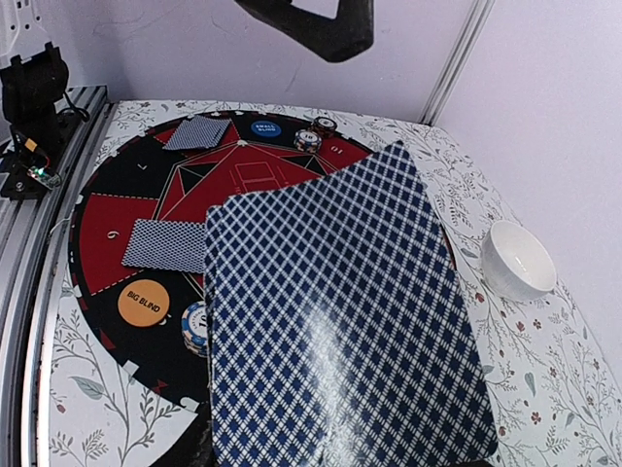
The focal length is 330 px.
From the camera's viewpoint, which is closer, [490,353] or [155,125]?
[490,353]

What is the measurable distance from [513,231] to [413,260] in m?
0.42

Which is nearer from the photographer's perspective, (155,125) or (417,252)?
(417,252)

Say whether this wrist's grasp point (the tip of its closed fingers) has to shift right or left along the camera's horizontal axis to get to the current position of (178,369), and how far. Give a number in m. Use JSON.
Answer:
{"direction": "left", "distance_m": 0.111}

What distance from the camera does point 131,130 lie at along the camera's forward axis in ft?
1.43

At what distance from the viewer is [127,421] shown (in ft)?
0.66

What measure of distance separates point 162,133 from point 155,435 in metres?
0.40

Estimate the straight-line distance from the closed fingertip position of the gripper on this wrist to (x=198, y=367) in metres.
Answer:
0.19

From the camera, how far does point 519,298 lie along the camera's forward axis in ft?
1.16

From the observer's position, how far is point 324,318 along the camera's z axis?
7.7cm

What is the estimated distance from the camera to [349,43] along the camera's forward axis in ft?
0.28

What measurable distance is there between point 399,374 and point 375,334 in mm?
11

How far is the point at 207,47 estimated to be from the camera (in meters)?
0.52

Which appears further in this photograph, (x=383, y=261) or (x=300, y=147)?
(x=300, y=147)

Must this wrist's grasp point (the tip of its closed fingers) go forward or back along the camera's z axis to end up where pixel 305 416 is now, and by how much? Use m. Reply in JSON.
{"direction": "back", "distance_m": 0.030}

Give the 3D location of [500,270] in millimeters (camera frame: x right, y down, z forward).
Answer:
(225, 47, 353)

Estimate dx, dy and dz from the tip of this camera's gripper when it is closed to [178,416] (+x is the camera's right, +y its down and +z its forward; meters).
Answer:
(-0.105, 0.091, 0.122)

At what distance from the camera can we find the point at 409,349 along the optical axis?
0.07 metres

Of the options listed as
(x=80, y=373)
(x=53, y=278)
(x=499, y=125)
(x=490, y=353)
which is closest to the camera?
(x=80, y=373)

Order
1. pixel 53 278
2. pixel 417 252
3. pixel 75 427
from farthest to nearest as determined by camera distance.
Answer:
pixel 53 278
pixel 75 427
pixel 417 252

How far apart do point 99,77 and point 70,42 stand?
0.313 ft

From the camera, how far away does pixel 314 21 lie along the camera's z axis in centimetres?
9.1

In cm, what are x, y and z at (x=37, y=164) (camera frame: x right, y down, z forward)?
(-34.6, -8.4, 31.1)

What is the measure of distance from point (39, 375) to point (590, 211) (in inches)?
28.97

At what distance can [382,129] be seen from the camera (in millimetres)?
625

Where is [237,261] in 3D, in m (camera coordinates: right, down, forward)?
(-0.020, 0.008, 0.087)

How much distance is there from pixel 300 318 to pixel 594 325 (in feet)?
1.90
